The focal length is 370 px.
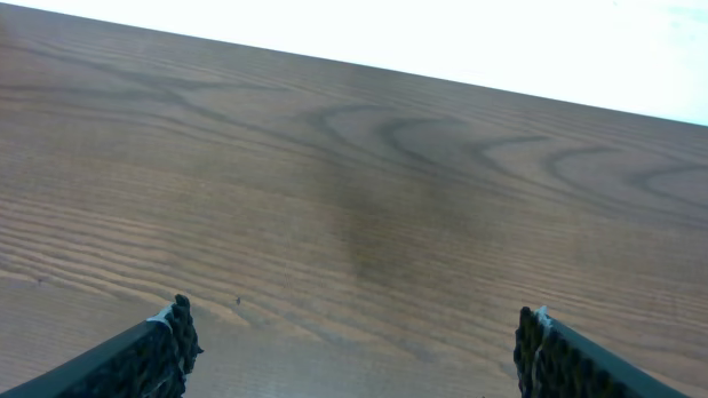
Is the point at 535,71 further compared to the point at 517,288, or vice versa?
the point at 535,71

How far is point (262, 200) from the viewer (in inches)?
16.20

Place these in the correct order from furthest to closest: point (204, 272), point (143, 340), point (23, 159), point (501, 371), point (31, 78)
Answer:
point (31, 78) > point (23, 159) > point (204, 272) > point (501, 371) > point (143, 340)

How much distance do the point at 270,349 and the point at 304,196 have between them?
161 mm

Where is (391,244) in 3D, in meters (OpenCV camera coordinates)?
(0.040, 0.048, 0.395)

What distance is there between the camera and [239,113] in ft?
1.51

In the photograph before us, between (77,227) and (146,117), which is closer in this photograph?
(77,227)

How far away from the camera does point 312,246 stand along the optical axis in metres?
0.39

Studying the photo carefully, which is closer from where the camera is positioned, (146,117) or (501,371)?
(501,371)

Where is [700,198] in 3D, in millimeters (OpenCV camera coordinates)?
(413, -1, 431)

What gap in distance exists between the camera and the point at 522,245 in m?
0.40

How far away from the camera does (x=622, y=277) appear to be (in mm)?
387

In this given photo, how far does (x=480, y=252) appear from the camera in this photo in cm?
39.4

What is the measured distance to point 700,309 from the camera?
37.5cm

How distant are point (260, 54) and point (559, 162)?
0.41 m

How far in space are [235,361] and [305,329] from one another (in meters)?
0.07

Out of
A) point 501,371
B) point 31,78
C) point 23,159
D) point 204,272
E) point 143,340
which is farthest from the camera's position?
point 31,78

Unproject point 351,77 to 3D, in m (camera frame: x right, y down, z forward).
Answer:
(-0.003, -0.160, 0.491)

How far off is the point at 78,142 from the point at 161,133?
9.5cm

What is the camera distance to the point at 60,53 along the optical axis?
493mm

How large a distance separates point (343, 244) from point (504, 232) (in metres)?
0.18

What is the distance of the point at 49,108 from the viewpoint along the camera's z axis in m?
0.46

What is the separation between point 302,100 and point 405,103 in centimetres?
13.1
